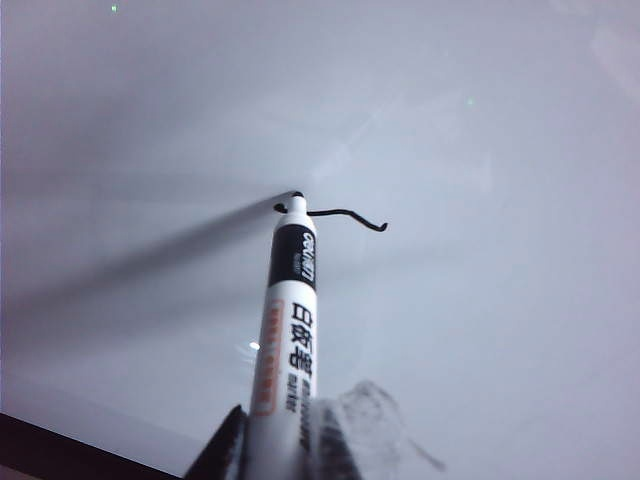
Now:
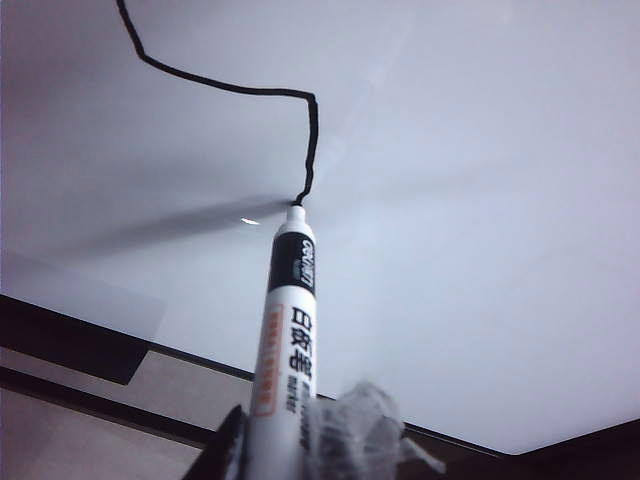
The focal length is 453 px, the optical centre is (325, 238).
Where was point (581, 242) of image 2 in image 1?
[548, 412]
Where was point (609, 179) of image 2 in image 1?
[558, 374]
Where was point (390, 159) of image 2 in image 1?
[413, 354]
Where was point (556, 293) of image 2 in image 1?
[538, 447]
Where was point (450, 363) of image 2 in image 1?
out of view
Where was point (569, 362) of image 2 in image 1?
out of view
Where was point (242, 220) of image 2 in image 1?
hidden
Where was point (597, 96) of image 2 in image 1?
[540, 330]
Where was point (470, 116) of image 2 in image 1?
[464, 334]
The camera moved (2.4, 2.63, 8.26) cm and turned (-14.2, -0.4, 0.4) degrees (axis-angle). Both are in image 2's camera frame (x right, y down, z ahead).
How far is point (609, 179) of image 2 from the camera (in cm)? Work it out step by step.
Same point in image 1: (558, 374)
Lens distortion: small
With the camera's turn undone = (558, 374) rotated by (14.2, 0.4, -0.4) degrees = (553, 257)
Parallax in y = 257 − 179 = 78 px
Pixels from centre = 257 − 238 = 19 px
Depth = (focal length × move down − pixels from centre × move ahead) ÷ parallax = (453 × 2.63 − 19 × 8.26) ÷ 78 = (1191.39 − 156.94) ÷ 78 = 1034.45 ÷ 78 = 13.3 cm
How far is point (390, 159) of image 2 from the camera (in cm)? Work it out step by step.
Same point in image 1: (413, 354)
Lens distortion: small
With the camera's turn undone = (413, 354) rotated by (14.2, 0.4, -0.4) degrees = (414, 239)
Parallax in y = 239 − 159 = 80 px
Pixels from centre = 239 − 238 = 1 px
Depth = (focal length × move down − pixels from centre × move ahead) ÷ parallax = (453 × 2.63 − 1 × 8.26) ÷ 80 = (1191.39 − 8.26) ÷ 80 = 1183.13 ÷ 80 = 14.8 cm
